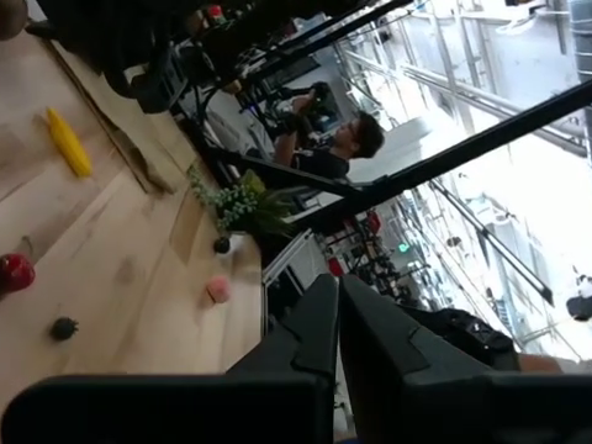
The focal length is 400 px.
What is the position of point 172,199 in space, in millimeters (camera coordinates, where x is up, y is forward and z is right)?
(30, 538, -165)

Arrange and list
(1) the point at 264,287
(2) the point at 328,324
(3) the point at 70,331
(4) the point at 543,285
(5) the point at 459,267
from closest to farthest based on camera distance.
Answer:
1. (2) the point at 328,324
2. (3) the point at 70,331
3. (1) the point at 264,287
4. (4) the point at 543,285
5. (5) the point at 459,267

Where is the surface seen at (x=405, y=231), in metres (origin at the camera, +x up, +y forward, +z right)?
(-0.107, 4.514, 1.242)

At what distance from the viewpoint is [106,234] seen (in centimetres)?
36.9

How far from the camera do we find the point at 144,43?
289 mm

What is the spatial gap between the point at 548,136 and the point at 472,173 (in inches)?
47.35

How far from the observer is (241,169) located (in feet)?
2.507

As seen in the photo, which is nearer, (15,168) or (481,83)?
(15,168)

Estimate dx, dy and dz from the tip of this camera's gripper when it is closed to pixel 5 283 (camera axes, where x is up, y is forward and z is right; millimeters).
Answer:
(-16, 128, -184)

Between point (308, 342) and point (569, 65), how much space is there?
373.7 cm

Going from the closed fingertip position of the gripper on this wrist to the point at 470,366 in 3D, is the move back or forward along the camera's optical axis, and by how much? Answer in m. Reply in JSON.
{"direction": "back", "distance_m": 0.050}

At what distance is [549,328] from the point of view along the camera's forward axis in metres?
3.916

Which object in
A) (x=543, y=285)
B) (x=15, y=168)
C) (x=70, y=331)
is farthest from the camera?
(x=543, y=285)

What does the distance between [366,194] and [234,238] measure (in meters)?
0.274

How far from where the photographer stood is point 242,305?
1.968ft

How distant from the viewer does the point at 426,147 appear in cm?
424.5

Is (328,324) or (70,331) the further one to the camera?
(70,331)

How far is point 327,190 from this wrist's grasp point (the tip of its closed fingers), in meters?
0.684

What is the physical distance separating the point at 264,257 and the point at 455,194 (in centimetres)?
403.1

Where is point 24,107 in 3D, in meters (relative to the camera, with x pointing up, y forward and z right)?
(0.096, 0.340, -0.228)

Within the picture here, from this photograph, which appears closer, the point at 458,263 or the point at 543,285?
the point at 543,285

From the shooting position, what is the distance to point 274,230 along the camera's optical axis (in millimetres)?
674

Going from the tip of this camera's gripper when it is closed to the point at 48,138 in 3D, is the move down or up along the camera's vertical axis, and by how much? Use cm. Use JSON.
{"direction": "up", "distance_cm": 9.3}

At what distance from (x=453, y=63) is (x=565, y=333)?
2893 mm

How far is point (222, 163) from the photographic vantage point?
75.8cm

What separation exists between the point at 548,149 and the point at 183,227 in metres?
3.660

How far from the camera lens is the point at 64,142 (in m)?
0.358
